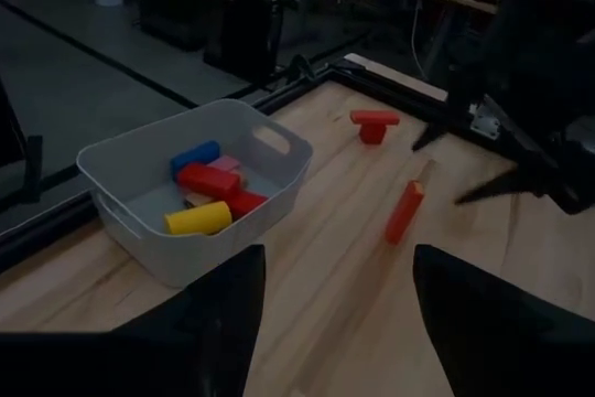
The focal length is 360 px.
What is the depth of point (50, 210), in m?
0.332
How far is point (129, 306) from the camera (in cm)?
30.0
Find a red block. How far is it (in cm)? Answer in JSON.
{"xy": [213, 182], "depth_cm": 38.1}
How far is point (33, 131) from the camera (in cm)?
170.0
